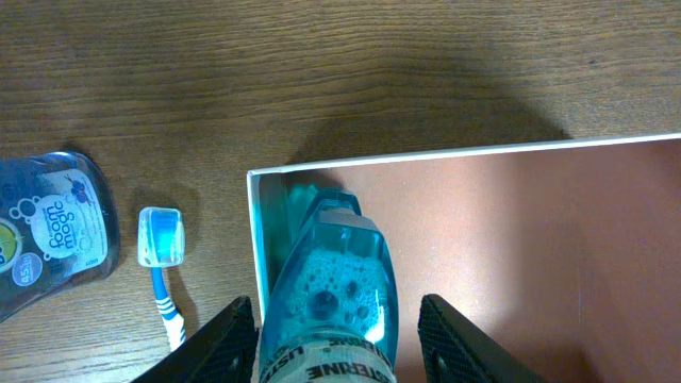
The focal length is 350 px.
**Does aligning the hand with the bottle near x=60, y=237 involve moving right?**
no

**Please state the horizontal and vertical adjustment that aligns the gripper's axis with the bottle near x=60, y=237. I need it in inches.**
left: 5.6, down: 1.0

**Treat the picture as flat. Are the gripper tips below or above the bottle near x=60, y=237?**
below

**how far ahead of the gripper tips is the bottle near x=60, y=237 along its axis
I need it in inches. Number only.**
2.9

